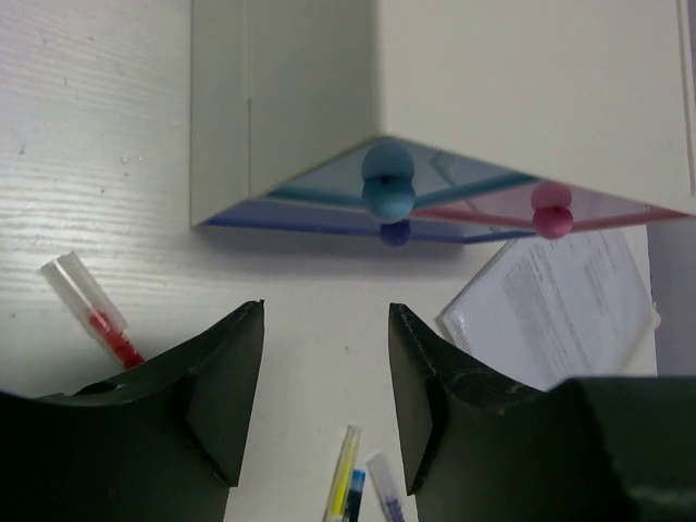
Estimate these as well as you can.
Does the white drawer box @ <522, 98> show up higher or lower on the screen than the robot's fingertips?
Higher.
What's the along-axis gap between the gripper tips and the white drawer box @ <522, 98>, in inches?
1.9
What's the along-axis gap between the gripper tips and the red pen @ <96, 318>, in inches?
1.0
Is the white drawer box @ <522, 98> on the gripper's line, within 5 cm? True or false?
False.
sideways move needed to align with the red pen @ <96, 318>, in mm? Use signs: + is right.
-110
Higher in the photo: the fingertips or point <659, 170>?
Point <659, 170>.
